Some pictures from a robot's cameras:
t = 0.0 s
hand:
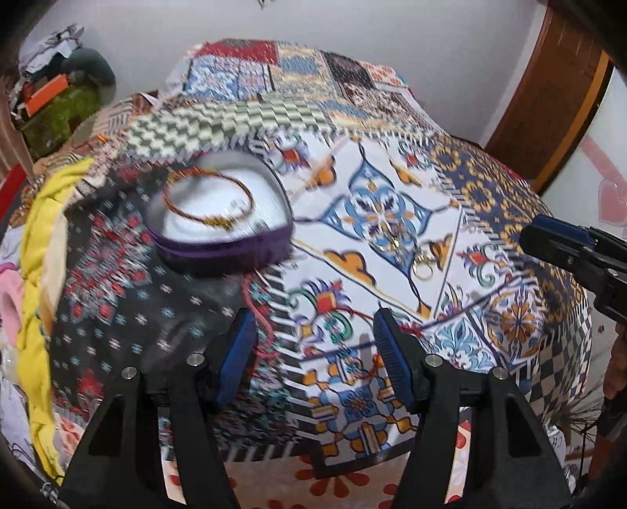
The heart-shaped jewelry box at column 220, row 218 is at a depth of 0.143 m.
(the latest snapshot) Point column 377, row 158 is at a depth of 0.225 m.
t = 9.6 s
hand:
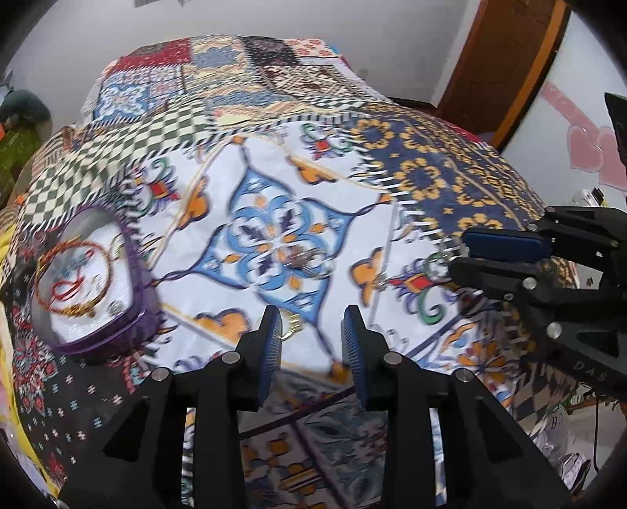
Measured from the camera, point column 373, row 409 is 0.065 m away.
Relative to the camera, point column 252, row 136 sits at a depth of 0.174 m.
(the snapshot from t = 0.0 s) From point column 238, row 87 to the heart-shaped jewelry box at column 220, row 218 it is 0.491 m.
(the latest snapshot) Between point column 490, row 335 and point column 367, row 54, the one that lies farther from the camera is point column 367, row 54.
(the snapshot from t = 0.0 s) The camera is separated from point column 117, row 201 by 0.154 m.
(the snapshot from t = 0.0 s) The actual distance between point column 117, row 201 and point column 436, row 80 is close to 1.951 m.
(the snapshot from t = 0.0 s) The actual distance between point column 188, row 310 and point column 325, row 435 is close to 0.106 m.
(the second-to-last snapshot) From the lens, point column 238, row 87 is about 0.446 m away.
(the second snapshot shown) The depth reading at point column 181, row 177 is 0.149 m.
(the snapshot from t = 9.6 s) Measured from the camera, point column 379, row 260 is 0.155 m away.
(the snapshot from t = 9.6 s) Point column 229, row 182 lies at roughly 0.159 m from the camera.
